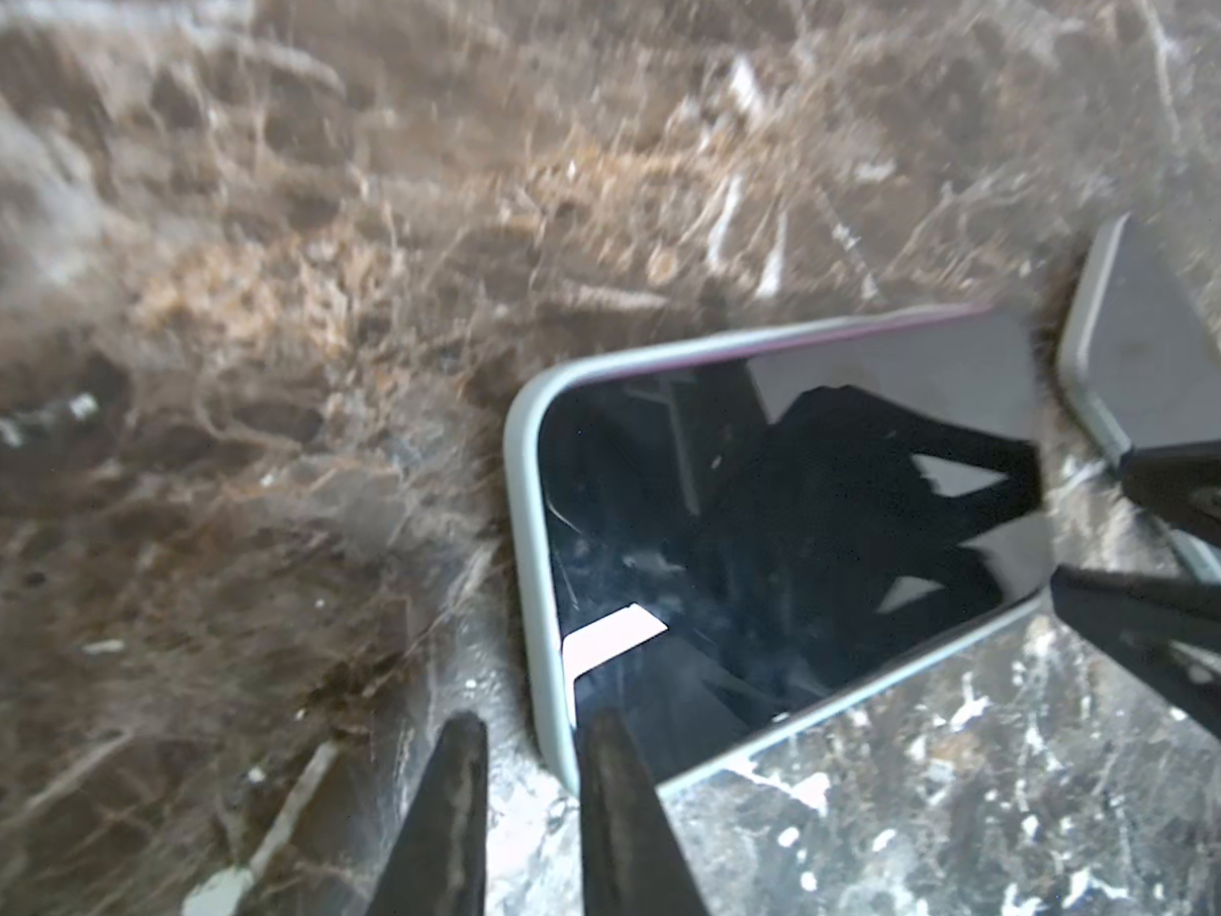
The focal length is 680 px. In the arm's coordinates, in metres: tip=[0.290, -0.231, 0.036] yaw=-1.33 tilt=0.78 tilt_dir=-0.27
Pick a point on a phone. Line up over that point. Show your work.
Phone: pixel (778, 499)
Spot straight below the gripper: (459, 712)
Gap right in the picture ≈ 0.063 m
Gap up in the picture ≈ 0.033 m
Picture right, in the arm's axes = (cos(yaw), sin(yaw)) = (cos(-1.33), sin(-1.33)) = (0.238, -0.971)
Picture up, in the arm's axes = (-sin(yaw), cos(yaw)) = (0.971, 0.238)
Move = gap right * picture right + gap up * picture up = 0.063 * (0.238, -0.971) + 0.033 * (0.971, 0.238) = (0.047, -0.053) m
Target = tip + move = (0.290, -0.231) + (0.047, -0.053) = (0.337, -0.284) m
Length of the move = sqrt(0.047^2 + (-0.053)^2) = 0.071 m
Already lined up (within 0.02 m)? 0.071 >= 0.02, so no
